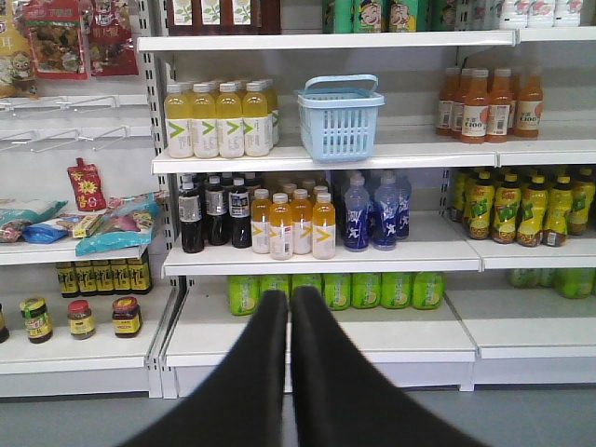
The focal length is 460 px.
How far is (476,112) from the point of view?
1188 mm

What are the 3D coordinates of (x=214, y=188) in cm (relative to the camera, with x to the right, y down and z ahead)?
(-20.9, -5.1, 135.0)

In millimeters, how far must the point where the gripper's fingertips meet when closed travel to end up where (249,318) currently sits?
1404

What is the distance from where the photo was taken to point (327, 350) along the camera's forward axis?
88mm

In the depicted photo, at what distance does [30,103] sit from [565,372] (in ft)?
5.718

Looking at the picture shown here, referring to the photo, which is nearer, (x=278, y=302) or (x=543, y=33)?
(x=278, y=302)

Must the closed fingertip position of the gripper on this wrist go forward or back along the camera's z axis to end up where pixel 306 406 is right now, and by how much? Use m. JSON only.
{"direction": "back", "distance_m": 0.036}

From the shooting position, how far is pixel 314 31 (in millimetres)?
1326

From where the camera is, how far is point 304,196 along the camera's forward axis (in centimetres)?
121.1

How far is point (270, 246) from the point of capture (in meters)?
1.296

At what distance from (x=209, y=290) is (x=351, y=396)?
1.615 m

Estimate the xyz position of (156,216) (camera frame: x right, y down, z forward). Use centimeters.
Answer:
(-40.8, 3.3, 145.7)

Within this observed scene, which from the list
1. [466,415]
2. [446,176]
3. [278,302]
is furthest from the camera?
[446,176]

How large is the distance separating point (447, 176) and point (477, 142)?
26.6 cm

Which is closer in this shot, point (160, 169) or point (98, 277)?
point (160, 169)

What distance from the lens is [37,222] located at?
1.370 m

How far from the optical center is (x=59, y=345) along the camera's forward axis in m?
1.360

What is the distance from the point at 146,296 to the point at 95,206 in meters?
0.354

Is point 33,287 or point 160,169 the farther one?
point 33,287

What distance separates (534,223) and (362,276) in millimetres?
474

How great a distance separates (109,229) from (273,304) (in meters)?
1.294

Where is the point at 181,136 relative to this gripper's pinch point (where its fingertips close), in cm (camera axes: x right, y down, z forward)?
(-26.8, -20.8, 105.5)

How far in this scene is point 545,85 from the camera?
1417 millimetres

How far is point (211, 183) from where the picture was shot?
53.21 inches

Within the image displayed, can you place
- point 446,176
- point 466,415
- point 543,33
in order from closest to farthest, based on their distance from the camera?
point 543,33
point 466,415
point 446,176

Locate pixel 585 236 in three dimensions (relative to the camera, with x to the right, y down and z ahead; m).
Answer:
(0.830, 0.083, 1.285)

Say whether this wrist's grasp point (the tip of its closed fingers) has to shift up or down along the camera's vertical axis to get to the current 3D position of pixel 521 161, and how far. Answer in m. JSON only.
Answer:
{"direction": "up", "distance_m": 0.133}
